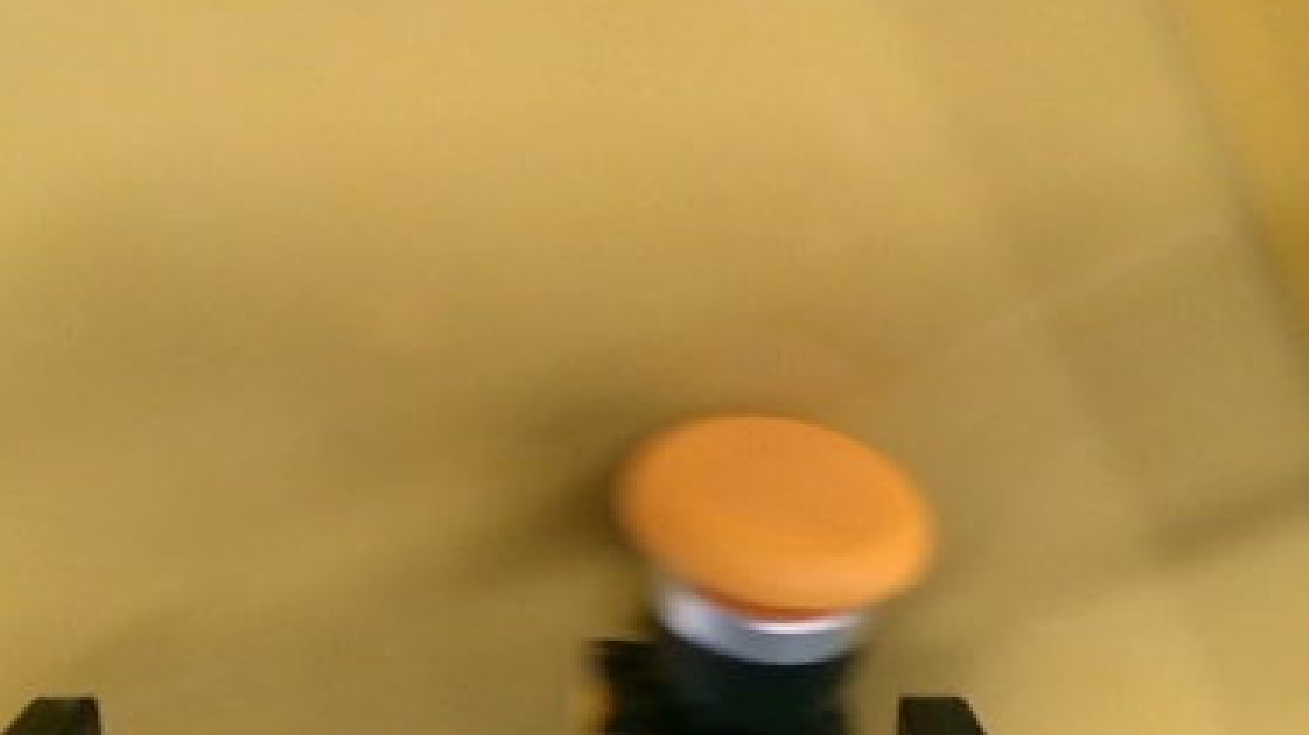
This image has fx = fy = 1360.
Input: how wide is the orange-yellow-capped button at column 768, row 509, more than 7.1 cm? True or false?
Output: false
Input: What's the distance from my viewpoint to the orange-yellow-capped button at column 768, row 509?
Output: 168 mm, roughly.
